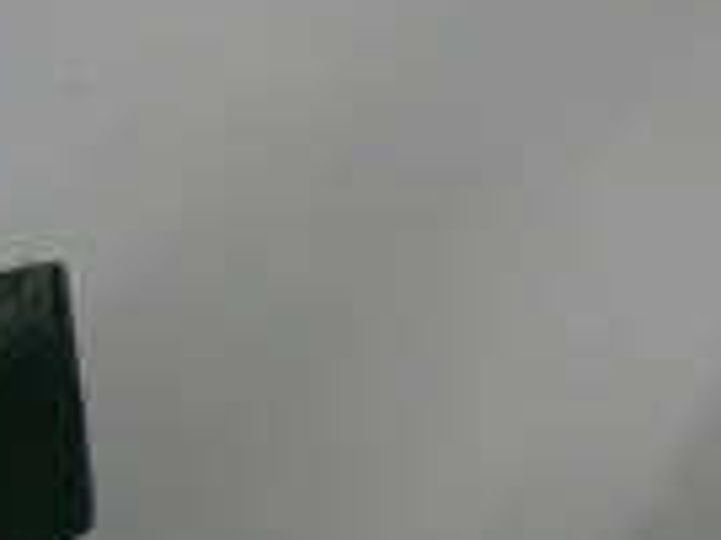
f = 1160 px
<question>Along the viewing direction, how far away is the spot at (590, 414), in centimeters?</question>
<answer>I'd estimate 16.5 cm.</answer>
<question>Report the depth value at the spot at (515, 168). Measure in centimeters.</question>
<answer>The depth is 18.8 cm.</answer>
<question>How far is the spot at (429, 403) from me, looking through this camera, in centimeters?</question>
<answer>Close to 16.6 cm.</answer>
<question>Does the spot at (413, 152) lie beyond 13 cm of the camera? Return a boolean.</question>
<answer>True</answer>
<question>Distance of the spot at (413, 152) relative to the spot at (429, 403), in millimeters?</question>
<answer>Just about 45 mm.</answer>
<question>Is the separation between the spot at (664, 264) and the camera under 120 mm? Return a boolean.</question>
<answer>False</answer>
